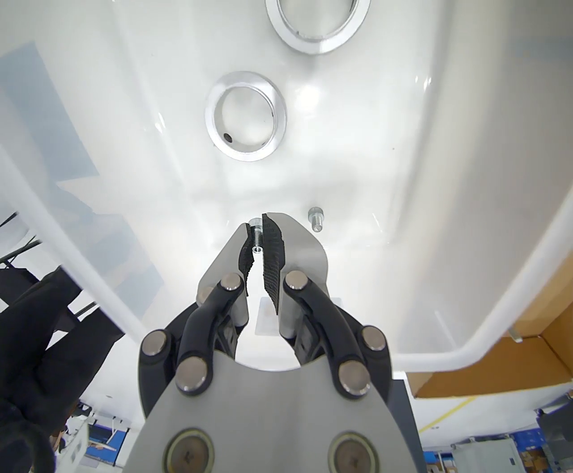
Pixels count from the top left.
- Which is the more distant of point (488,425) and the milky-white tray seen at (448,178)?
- point (488,425)
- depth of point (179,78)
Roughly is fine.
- 0.13m
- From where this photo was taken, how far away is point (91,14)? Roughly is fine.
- 0.11m
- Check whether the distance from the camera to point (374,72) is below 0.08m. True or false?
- false
